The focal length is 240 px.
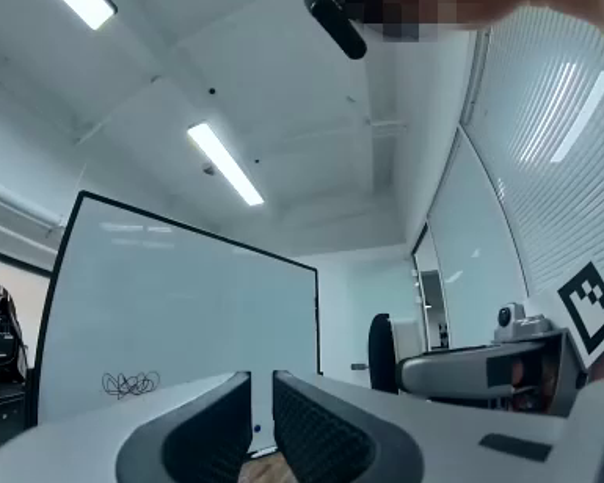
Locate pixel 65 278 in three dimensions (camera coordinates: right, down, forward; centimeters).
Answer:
(-68.2, 9.6, 47.7)

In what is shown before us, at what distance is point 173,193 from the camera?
3059 millimetres

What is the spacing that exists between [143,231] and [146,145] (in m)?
2.198

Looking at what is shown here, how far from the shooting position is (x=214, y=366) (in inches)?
29.67

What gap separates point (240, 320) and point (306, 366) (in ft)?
1.506

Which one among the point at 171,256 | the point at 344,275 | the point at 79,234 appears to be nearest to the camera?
the point at 79,234

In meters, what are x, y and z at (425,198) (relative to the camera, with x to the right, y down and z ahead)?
(1.174, -0.414, 2.168)

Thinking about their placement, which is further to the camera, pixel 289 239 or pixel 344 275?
pixel 289 239

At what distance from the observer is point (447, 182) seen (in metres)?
1.730

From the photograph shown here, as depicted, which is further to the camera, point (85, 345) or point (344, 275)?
point (344, 275)

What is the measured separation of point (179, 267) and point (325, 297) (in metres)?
2.585

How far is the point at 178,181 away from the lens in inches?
112.05

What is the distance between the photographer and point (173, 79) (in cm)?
164.8

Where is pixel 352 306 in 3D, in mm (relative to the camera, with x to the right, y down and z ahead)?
(660, 830, 2989)

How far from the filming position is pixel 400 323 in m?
0.181

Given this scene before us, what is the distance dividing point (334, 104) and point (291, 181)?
1.271 metres

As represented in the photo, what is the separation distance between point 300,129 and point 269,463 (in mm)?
3619

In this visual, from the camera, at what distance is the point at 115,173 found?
2224 mm

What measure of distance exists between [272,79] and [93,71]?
163.5 cm

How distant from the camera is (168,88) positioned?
173.4 cm

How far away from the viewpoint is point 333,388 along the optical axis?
0.083 metres

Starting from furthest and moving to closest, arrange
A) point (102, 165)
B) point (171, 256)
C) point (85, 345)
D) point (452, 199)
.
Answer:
point (102, 165)
point (452, 199)
point (171, 256)
point (85, 345)

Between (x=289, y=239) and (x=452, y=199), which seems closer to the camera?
(x=452, y=199)
